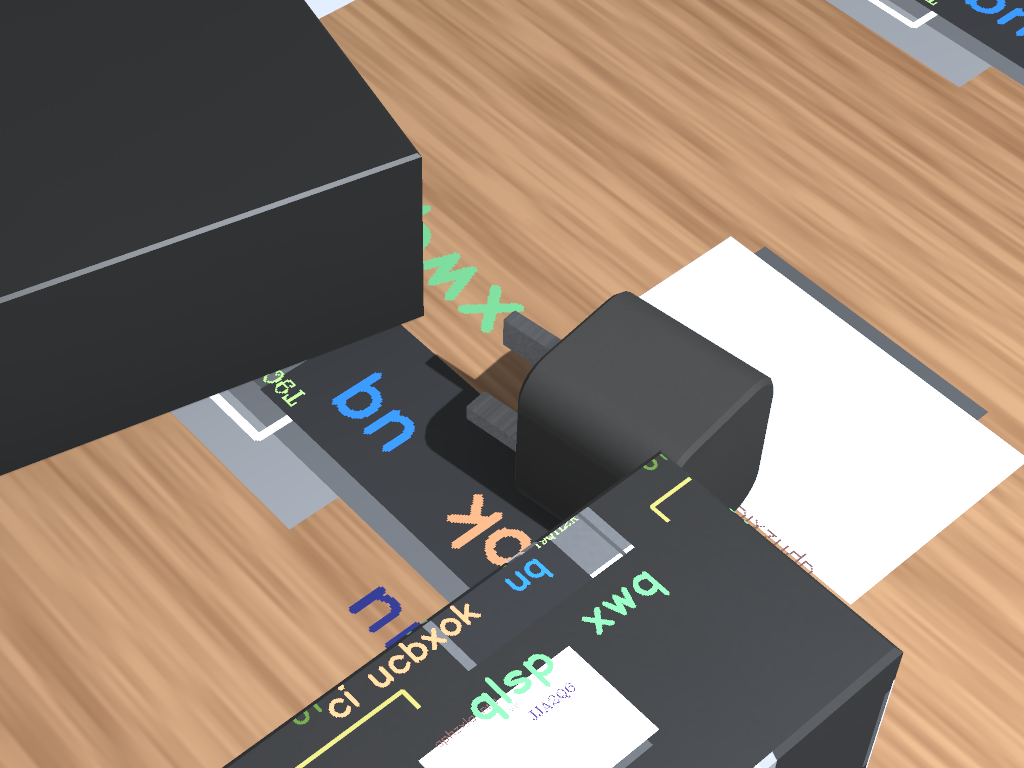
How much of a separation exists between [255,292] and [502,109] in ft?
0.381

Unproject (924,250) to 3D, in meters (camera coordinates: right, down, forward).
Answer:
(0.105, -0.034, 0.501)

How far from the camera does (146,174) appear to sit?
434 millimetres

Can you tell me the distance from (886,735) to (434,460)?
0.119 m

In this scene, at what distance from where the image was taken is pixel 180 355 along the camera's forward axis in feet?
1.468

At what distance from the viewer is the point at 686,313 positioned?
48.5 cm

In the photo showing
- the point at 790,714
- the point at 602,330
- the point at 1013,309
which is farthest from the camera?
the point at 1013,309

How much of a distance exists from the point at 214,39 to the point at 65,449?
10.2 cm

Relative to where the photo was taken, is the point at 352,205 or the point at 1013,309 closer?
the point at 352,205

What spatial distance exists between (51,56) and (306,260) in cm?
7.9

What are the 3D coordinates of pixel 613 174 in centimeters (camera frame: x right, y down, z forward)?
(2.7, -5.5, 51.7)

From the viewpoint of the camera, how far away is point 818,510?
446 millimetres

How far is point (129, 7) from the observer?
0.472m

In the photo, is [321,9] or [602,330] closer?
[602,330]

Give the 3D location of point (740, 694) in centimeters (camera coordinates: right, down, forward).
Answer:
(2.4, 3.3, 20.8)

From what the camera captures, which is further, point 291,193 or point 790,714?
point 291,193

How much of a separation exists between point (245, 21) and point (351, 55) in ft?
0.257

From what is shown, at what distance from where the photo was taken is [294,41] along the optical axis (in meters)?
0.465

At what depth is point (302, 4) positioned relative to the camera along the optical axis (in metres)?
0.475

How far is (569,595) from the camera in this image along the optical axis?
216mm

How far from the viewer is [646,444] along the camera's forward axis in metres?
0.403

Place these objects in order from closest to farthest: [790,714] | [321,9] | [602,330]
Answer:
[790,714], [602,330], [321,9]

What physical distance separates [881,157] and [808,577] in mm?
323
